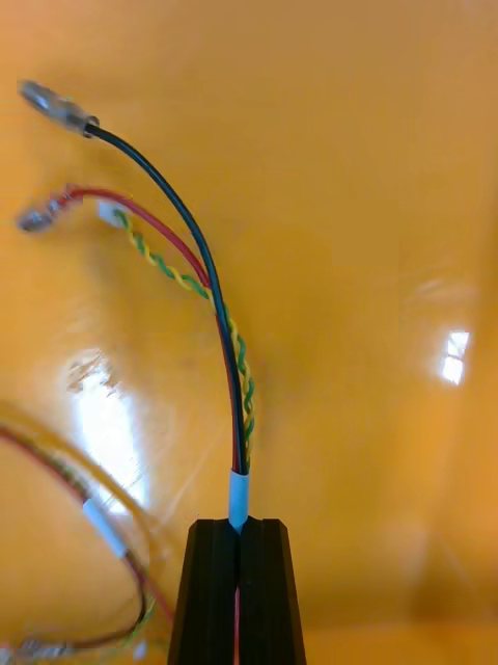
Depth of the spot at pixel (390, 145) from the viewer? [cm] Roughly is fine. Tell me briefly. The z-distance from the camera to the spot at pixel (390, 145) is 11 centimeters.
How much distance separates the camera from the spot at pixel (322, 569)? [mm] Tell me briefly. The spot at pixel (322, 569) is at a depth of 161 millimeters.
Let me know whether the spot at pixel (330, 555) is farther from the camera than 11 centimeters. yes
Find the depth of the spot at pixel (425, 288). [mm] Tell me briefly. The depth of the spot at pixel (425, 288) is 124 millimeters.
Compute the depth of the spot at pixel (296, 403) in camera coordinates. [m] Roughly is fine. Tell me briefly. The camera is separated from the spot at pixel (296, 403) by 0.13 meters.
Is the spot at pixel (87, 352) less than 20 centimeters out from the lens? yes
